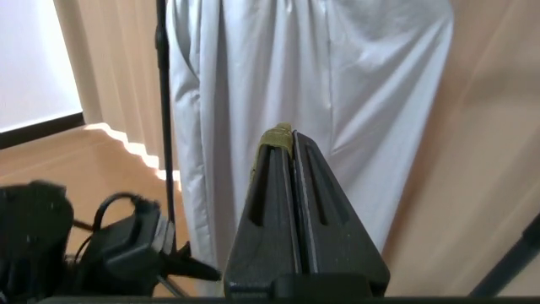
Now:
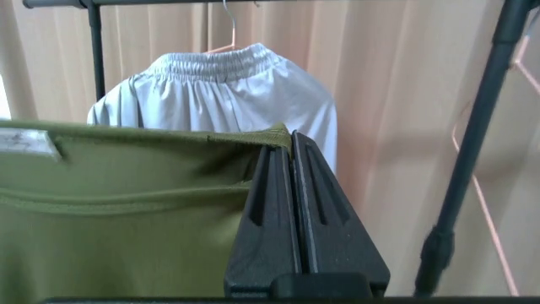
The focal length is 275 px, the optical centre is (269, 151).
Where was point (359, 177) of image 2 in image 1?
[440, 116]
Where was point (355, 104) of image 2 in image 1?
[458, 26]
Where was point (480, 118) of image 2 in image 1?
out of view
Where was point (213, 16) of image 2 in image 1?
out of view
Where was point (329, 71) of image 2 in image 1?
out of view
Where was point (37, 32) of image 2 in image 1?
out of view
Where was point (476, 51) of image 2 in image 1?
out of view
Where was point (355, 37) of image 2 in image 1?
out of view
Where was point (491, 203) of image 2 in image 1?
out of view
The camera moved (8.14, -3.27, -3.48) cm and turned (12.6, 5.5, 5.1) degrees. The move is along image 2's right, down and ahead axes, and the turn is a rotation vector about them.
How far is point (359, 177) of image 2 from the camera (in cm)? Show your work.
Match in image 1: (440, 116)
Lens distortion: small
Without the rotation = (440, 116) rotated by (-12.6, -5.5, -5.1) degrees = (403, 164)
Shift in x = 403 - 359 = 44 px
Pixels from centre = 403 - 269 = 134 px
Depth = (focal length × move right - pixels from centre × move ahead) / shift = (275 × 8.14 - 134 × (-3.48)) / 44 = (2238.5 - (-466.32)) / 44 = 2704.82 / 44 = 61.5 cm
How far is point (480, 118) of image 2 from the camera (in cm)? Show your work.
Match in image 1: out of view, so can't triangulate
Estimated depth ≈ 27.2 cm
